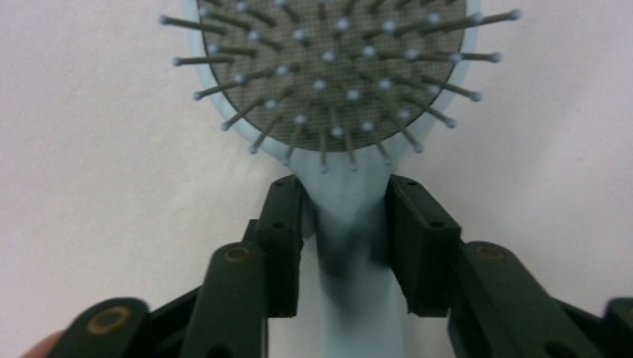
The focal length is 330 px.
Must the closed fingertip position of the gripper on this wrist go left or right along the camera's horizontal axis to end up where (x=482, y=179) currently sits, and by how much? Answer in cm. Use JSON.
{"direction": "right", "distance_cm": 4.8}

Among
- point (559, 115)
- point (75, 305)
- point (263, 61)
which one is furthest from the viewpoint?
point (75, 305)

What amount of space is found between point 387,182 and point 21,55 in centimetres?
12.1

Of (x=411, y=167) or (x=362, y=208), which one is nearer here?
(x=362, y=208)

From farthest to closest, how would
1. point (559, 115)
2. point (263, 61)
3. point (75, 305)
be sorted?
point (75, 305) > point (559, 115) > point (263, 61)

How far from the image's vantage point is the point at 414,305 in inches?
2.93

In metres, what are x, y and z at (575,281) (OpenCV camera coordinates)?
(0.099, 0.039, 0.123)

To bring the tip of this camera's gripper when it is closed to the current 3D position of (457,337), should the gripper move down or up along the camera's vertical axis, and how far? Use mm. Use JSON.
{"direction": "down", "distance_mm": 26}

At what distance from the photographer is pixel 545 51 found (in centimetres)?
10.0

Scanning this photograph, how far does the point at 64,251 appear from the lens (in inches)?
4.75

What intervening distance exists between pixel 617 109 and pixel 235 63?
4.75 inches

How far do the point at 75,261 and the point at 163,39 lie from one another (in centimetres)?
8.9

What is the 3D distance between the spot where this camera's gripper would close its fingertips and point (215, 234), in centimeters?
4.8

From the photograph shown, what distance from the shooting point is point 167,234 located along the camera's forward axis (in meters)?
0.119

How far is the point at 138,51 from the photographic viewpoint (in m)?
0.101

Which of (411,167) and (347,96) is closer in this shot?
(347,96)

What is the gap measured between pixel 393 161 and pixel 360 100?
0.019 meters

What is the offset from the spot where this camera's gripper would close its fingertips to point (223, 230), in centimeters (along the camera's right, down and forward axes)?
(-4.4, 1.1, 0.4)

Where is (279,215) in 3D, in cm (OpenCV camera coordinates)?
(-0.9, 0.8, 7.5)

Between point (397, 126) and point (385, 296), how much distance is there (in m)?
0.048

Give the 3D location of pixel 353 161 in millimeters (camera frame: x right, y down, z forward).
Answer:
(9, -4, 79)

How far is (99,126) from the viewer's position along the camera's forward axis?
0.108 m

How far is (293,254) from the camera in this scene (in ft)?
0.230

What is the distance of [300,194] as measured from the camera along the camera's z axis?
8.9cm

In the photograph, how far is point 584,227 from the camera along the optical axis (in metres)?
0.116

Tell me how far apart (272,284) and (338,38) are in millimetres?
56

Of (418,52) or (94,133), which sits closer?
(418,52)
